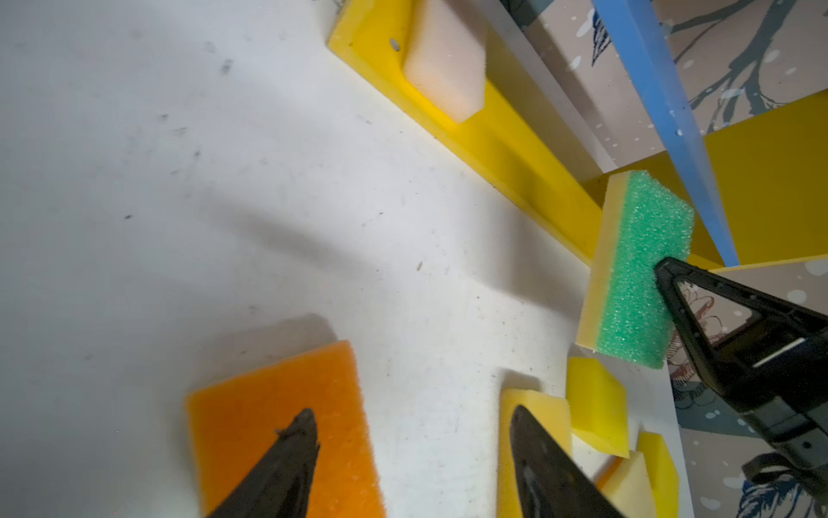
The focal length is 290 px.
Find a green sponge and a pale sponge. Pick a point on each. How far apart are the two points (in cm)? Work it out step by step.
Green sponge: at (625, 326), depth: about 19.4 cm
Pale sponge: at (444, 69), depth: about 23.2 cm
Gap in the image plane: about 21.7 cm
Depth gap = 23.2 - 19.4 = 3.8 cm
Distance = sqrt(gap in the image plane^2 + depth gap^2) = sqrt(21.7^2 + 3.8^2) = 22.0 cm
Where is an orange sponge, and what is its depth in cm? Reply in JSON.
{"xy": [239, 411], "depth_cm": 11.5}
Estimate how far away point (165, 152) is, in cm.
13.1
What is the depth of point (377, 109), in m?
0.22
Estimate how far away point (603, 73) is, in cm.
53.9
